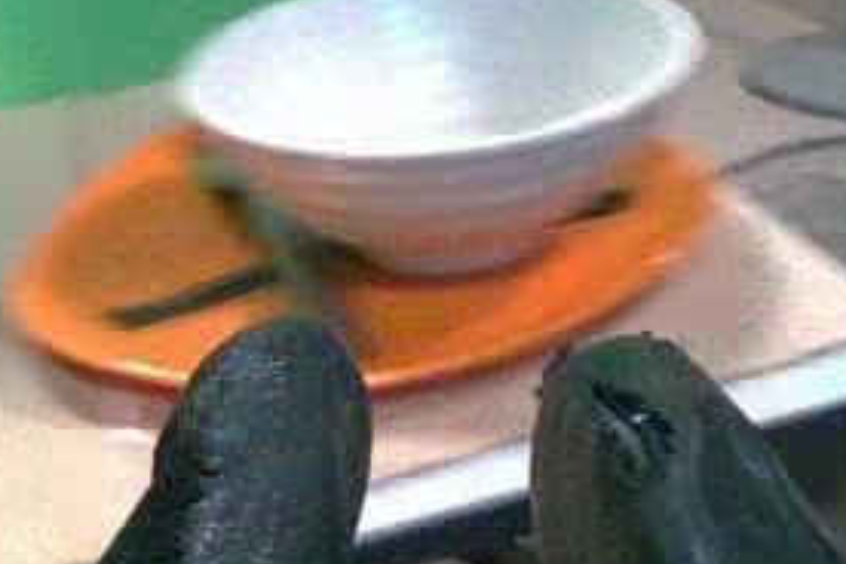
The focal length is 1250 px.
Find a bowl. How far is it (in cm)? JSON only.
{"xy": [424, 114], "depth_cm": 43.9}
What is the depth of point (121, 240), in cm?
43.6
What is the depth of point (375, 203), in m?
0.336
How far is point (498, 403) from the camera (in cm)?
34.0
